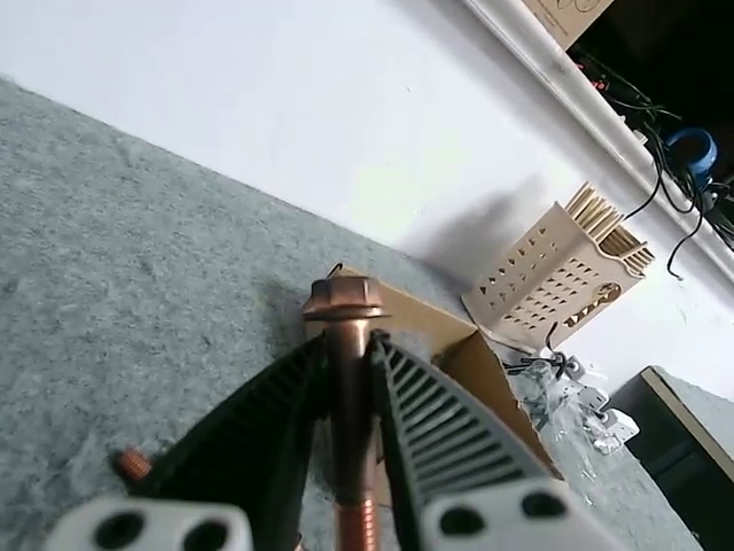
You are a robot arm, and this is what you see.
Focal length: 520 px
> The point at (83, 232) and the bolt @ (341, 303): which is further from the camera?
The farther one is the point at (83, 232).
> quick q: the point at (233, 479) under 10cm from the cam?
yes
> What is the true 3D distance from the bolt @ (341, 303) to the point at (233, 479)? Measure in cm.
Estimated: 4.1cm.
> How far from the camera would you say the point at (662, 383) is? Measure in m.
About 1.161m.
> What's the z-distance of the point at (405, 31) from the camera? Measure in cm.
Roughly 44.3cm.
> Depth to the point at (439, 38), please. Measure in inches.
Around 18.1in.
